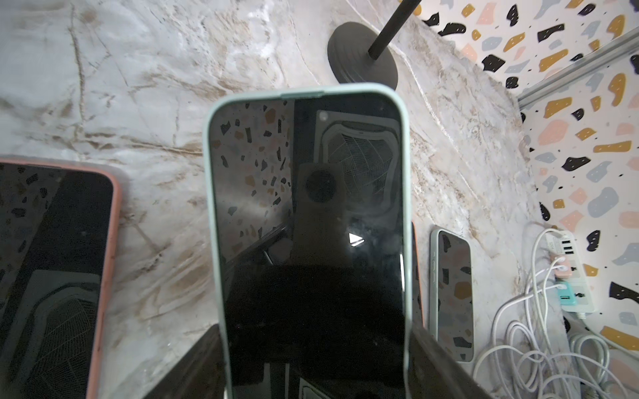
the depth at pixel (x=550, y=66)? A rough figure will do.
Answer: 54 centimeters
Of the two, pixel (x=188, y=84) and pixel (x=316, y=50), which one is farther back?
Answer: Pixel (x=316, y=50)
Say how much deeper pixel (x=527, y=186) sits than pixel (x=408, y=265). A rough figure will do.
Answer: 41 centimeters
